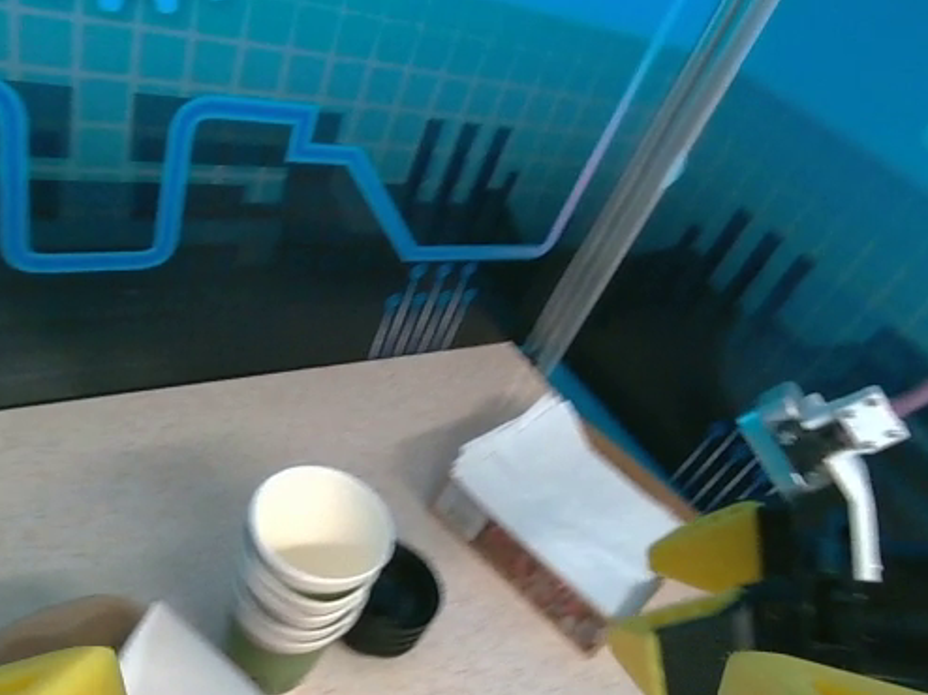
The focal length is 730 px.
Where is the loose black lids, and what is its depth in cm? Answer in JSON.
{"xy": [401, 600], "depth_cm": 59.5}
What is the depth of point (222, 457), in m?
0.69
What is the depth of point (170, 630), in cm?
27.1
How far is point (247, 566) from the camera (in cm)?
43.9
